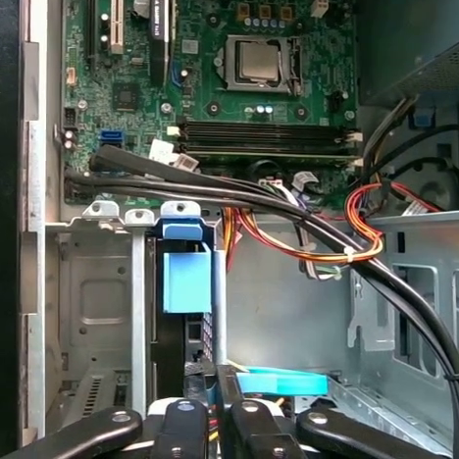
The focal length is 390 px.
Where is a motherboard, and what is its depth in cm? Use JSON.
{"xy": [235, 76], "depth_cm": 31.5}
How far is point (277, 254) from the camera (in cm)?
33.6
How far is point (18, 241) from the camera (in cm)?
14.4
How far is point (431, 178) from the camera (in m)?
0.348
